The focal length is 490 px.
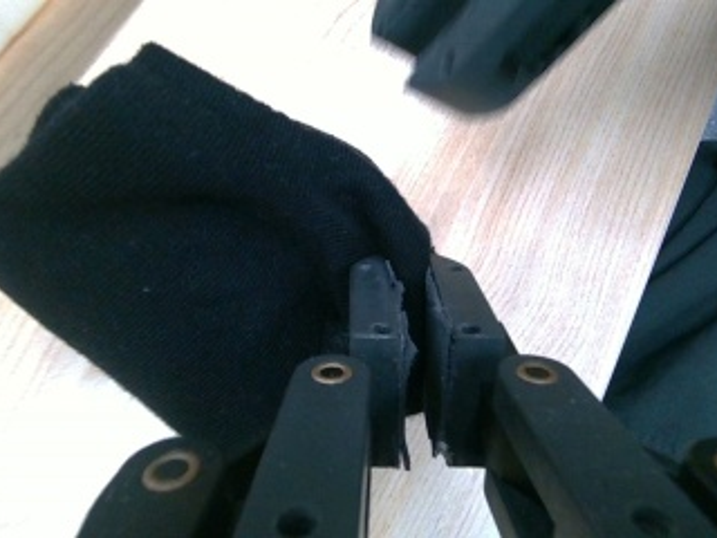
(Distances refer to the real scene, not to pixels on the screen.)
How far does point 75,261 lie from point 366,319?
5.4 cm

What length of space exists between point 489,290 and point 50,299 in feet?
0.36

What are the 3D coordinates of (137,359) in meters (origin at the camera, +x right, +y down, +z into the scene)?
(-0.040, 0.017, 0.088)

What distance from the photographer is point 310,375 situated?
0.07 meters

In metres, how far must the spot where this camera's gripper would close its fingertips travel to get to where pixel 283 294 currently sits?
0.03

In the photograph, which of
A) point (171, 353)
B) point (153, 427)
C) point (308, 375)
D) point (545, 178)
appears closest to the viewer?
point (308, 375)

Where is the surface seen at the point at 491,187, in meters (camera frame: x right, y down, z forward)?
(0.042, -0.025, 0.152)

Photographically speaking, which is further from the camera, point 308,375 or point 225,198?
point 225,198

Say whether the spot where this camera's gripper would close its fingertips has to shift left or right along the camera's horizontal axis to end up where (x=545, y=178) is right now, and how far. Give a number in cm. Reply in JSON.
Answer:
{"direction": "right", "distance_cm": 5.0}

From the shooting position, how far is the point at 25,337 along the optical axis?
131 mm

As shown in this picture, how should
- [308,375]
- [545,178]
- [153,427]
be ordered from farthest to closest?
[545,178] > [153,427] > [308,375]

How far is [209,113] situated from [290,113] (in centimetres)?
7.0

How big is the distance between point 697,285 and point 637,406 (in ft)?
0.20

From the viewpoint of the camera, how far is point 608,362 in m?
0.14

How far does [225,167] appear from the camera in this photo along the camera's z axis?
88 millimetres

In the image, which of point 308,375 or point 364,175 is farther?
point 364,175

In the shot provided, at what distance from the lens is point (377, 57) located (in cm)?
16.0

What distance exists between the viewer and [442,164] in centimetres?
15.2

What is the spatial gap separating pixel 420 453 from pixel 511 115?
0.358 feet

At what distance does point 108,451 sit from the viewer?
0.412 ft

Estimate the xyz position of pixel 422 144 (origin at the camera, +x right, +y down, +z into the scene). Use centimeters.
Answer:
(2.0, -3.9, 15.3)

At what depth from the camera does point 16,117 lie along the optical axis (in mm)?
145

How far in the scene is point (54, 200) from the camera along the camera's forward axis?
3.34 inches

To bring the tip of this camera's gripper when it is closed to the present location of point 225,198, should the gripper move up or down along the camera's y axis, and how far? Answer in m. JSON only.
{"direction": "up", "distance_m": 0.020}

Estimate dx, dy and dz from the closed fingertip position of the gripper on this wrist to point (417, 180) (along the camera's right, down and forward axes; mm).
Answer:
(9, -34, 38)

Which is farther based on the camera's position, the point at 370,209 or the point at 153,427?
the point at 153,427
